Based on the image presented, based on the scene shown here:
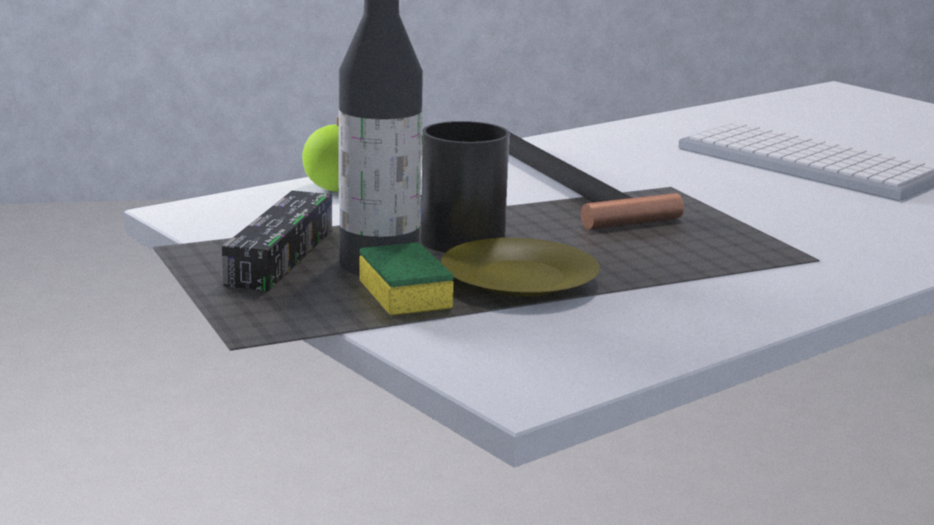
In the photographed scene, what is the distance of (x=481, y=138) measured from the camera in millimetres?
1373

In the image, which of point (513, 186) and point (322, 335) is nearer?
point (322, 335)

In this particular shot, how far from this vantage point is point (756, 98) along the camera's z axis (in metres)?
2.03

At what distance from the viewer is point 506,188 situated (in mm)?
1341

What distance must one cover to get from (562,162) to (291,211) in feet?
1.23

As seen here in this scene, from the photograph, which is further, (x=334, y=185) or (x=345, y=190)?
(x=334, y=185)

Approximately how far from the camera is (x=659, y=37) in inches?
169.39

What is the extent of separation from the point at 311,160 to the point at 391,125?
28.9cm

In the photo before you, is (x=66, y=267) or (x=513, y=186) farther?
(x=66, y=267)

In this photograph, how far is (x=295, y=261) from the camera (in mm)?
1287

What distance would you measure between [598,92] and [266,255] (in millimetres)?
3214

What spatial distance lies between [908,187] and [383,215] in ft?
2.17

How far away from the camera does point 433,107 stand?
4235 mm

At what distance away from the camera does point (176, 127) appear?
4.10m

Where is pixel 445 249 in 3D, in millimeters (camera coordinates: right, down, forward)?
(-21, -13, 1334)

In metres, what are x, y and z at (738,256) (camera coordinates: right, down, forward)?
(0.268, -0.006, 1.352)

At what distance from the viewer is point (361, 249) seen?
4.073ft

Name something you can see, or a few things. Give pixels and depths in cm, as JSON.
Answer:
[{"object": "keyboard", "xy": [813, 160], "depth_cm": 164.3}, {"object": "mug", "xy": [463, 183], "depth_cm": 130.7}]
